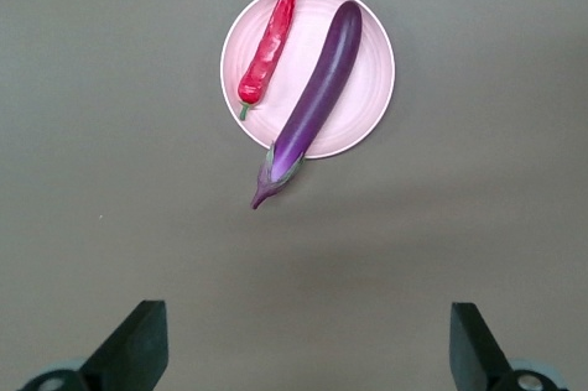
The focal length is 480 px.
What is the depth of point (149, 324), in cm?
13.7
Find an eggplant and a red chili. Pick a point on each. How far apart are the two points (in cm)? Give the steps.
Eggplant: pixel (282, 162), depth ≈ 52.6 cm
Red chili: pixel (253, 85), depth ≈ 54.1 cm
Offset across the image ≈ 9.2 cm
Depth offset = 54.1 - 52.6 = 1.5 cm
Total distance = sqrt(offset across the image^2 + depth offset^2) = sqrt(9.2^2 + 1.5^2) = 9.3 cm
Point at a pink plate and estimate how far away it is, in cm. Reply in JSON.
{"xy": [363, 104], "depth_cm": 56.1}
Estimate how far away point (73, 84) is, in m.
0.573
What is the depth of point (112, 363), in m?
0.115
